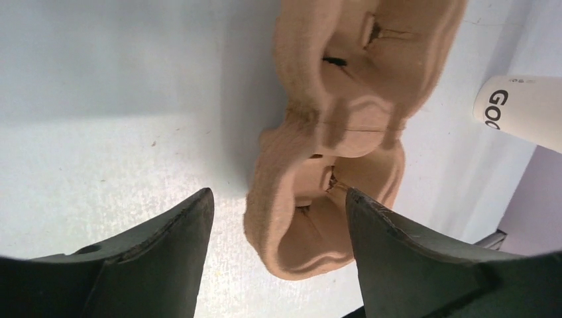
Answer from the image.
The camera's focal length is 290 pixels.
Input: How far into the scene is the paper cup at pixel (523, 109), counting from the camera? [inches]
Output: 12.4 inches.
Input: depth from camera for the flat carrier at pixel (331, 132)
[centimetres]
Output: 15.4 centimetres.
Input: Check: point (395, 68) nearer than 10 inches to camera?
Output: Yes.
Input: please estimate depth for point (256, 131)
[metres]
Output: 0.209 metres.
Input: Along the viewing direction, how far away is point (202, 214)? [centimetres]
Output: 12.7 centimetres.
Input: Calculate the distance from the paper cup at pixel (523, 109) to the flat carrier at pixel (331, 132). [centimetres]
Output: 29.6 centimetres.
